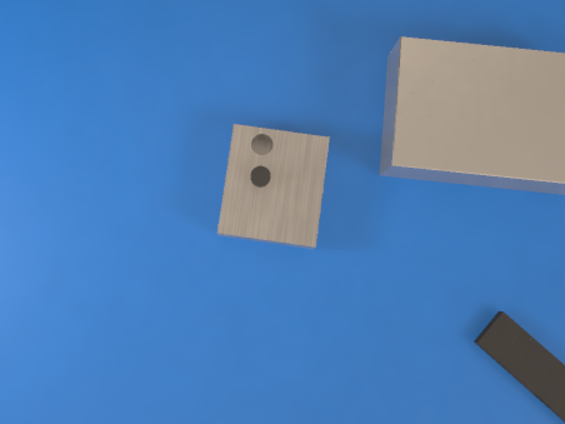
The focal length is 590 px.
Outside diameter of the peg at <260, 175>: 15 millimeters
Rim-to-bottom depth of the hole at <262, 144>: 16 millimeters
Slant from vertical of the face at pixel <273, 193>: 90 degrees
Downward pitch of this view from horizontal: 82 degrees
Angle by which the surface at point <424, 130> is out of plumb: 90 degrees
